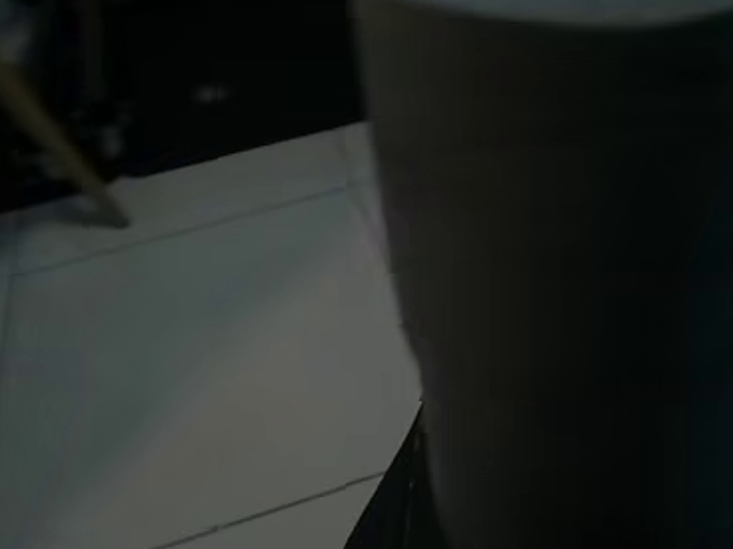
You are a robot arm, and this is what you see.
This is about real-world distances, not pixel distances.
From pixel [552, 210] to pixel [518, 128] it is seven millimetres.
The distance separating the grey foam-covered handle at [602, 264] and pixel [664, 342] is roughly eight millimetres.
Pixel [536, 352] and pixel [644, 344] are nine millimetres apart.
The grey foam-covered handle at [602, 264] lies at roughly sixty millimetres from the camera.
Pixel [644, 344] has a depth from the camera of sixty-two millimetres.
From where the picture was taken, pixel [518, 128] is about fifty-eight millimetres away.
